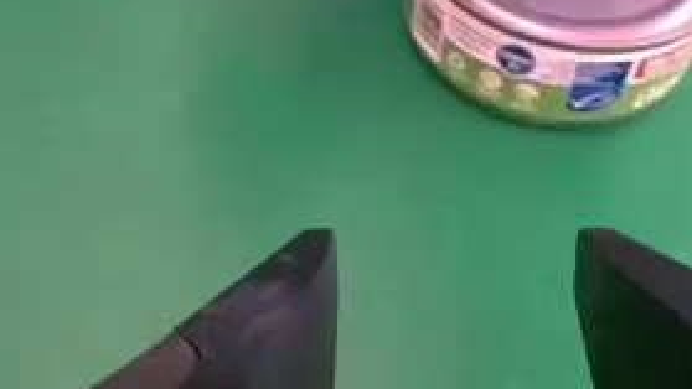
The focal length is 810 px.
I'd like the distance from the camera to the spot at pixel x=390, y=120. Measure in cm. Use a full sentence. In this image, the depth of the spot at pixel x=390, y=120 is roughly 21.0 centimetres.
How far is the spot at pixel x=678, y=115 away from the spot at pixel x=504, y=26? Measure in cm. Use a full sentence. The direct distance between the spot at pixel x=678, y=115 and the spot at pixel x=504, y=26 works out to 5.8 centimetres.
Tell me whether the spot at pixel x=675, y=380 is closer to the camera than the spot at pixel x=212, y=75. Yes.
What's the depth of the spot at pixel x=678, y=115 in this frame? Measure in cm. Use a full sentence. From the viewpoint of this photo, the spot at pixel x=678, y=115 is 21.2 centimetres away.
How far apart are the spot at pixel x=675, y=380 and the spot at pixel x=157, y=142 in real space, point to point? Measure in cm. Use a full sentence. Between the spot at pixel x=675, y=380 and the spot at pixel x=157, y=142, the distance is 15.4 centimetres.
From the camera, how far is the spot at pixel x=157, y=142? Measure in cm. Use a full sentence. The spot at pixel x=157, y=142 has a depth from the camera of 20.5 centimetres.
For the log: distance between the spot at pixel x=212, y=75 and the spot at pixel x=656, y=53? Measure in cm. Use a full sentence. The spot at pixel x=656, y=53 lies at a distance from the spot at pixel x=212, y=75 of about 11.5 centimetres.
